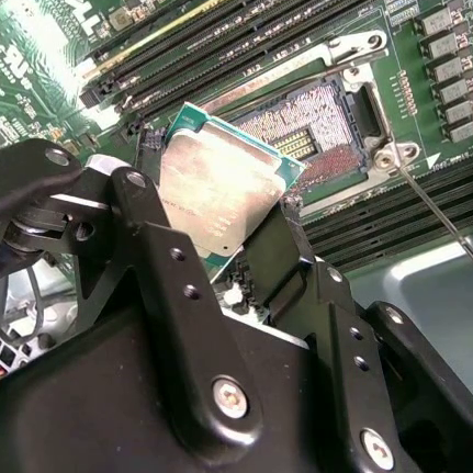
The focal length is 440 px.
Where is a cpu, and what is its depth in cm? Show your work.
Pixel: (217, 193)
Edges: (165, 144), (260, 223)
Size in the image = sqrt((260 - 165)**2 + (223 - 144)**2) = 124 px
Actual size ~ 4.2 cm
Distance = focal length * actual size / size in the image = 440 * 4.2 / 124 = 14.9 cm
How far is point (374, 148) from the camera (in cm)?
19.8
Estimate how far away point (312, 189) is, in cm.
21.1
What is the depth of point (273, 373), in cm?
8.1
